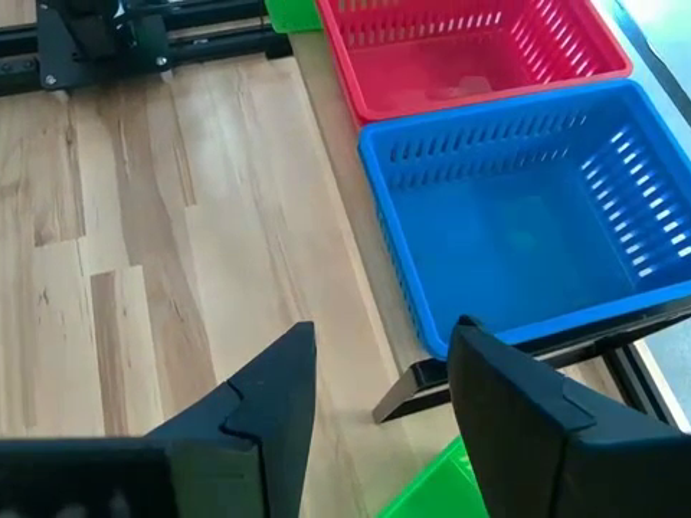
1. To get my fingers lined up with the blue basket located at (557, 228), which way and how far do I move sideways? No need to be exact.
That's 17 centimeters right.
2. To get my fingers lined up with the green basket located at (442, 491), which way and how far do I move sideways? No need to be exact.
That's 6 centimeters right.
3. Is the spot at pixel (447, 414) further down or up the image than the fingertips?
In the image, the spot at pixel (447, 414) appears further down.
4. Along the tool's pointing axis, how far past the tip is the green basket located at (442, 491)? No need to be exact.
Roughly 17 centimeters.
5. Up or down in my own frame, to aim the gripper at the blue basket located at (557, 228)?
Move down.
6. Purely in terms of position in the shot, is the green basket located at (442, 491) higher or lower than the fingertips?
In the shot, the green basket located at (442, 491) appears lower than the fingertips.
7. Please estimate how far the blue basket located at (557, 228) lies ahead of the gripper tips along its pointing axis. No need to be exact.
29 centimeters more.
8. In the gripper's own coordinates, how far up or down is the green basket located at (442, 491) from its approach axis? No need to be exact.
It's 23 centimeters down.
